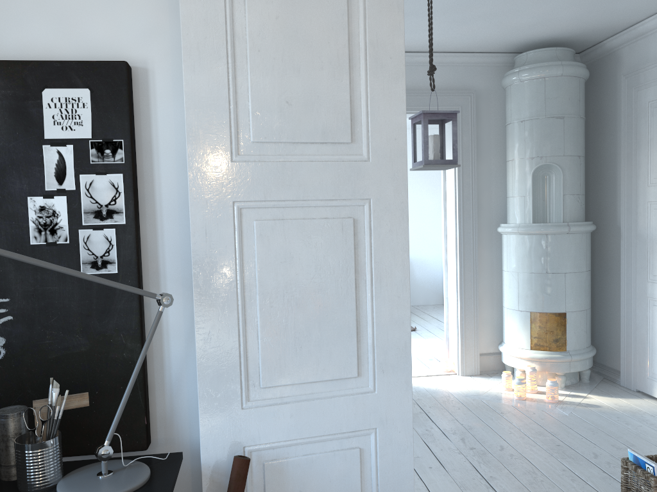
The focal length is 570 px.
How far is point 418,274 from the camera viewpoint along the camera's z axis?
9117 millimetres

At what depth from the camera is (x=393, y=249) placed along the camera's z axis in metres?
1.77

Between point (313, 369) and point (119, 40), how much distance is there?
1.15 metres

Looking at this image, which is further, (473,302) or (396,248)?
(473,302)

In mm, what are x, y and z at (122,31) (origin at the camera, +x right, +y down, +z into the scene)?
(-618, -674, 1704)

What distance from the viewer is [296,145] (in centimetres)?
167

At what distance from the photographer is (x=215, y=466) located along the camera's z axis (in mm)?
1646

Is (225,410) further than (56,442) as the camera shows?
Yes

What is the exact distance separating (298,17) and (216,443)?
1.26m

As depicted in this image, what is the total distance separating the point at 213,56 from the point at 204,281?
63 centimetres

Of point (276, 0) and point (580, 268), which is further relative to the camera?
point (580, 268)

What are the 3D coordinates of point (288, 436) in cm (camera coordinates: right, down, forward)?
(-12, 54, 170)

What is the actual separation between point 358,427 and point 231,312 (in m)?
0.54

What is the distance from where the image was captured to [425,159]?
3.23m

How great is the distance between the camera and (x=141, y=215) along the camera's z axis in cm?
174

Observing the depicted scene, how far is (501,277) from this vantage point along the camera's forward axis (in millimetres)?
5110

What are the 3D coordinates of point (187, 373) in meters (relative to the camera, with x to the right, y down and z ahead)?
(-0.45, 0.37, 1.79)

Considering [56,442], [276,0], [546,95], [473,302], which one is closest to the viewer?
[56,442]

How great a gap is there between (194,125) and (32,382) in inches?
35.2

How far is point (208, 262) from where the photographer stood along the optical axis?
161 cm

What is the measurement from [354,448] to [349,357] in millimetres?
292

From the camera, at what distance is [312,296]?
170 cm

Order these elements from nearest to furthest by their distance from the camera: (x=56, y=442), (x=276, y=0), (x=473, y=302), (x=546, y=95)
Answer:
1. (x=56, y=442)
2. (x=276, y=0)
3. (x=546, y=95)
4. (x=473, y=302)
